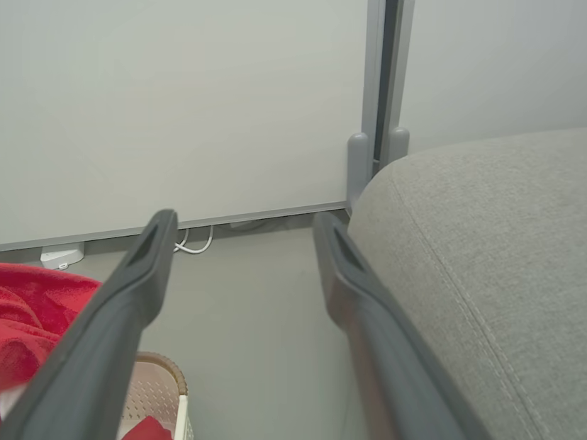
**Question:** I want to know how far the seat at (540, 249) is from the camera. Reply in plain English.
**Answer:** The range from the camera to the seat at (540, 249) is 26.2 cm.

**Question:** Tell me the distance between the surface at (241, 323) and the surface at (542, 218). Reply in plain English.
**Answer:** The surface at (542, 218) lies at a distance from the surface at (241, 323) of about 49.9 cm.

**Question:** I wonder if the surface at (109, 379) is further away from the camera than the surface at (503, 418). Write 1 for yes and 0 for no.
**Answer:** 0

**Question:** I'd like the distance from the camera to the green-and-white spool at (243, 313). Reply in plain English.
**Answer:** I can't tell, because I don't see any green-and-white spool.

